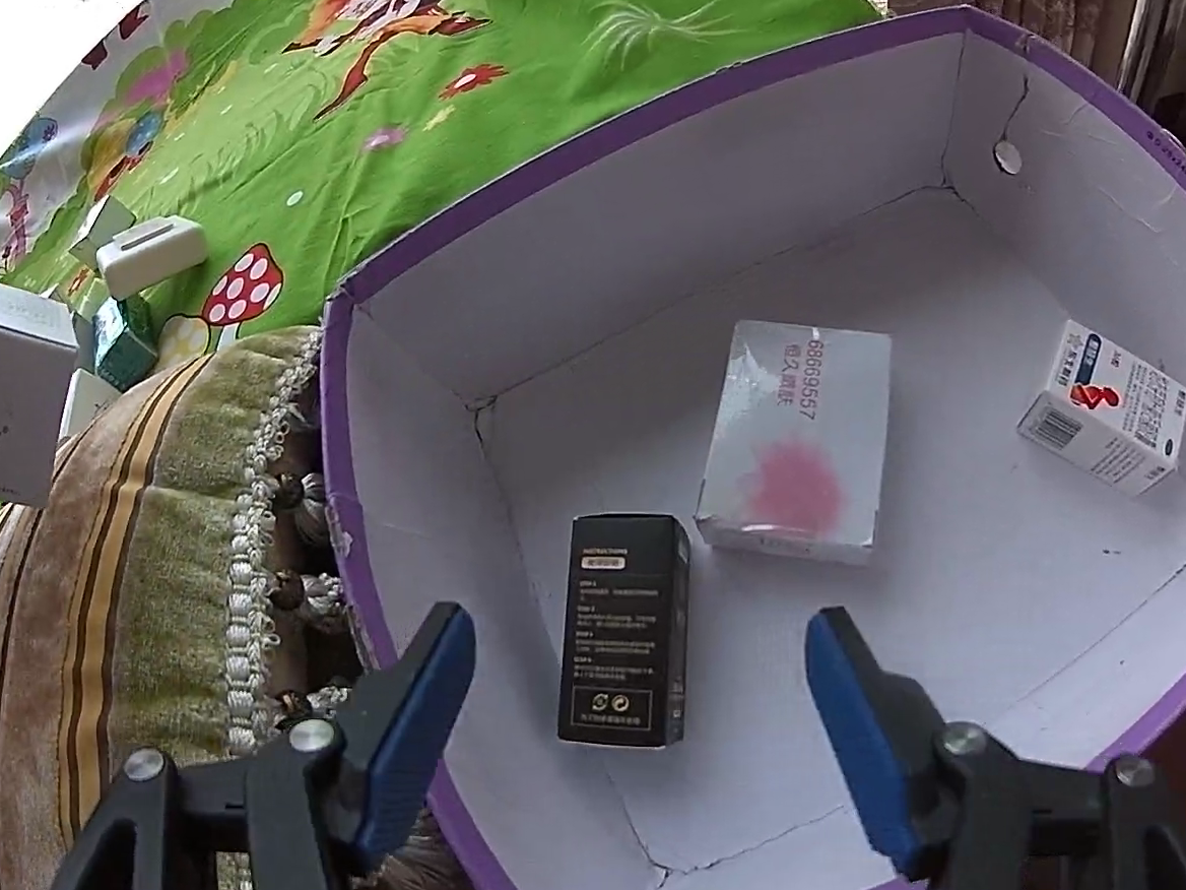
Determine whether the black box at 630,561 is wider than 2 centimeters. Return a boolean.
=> true
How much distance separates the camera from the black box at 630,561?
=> 22 centimeters
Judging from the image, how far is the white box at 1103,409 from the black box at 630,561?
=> 19 centimeters
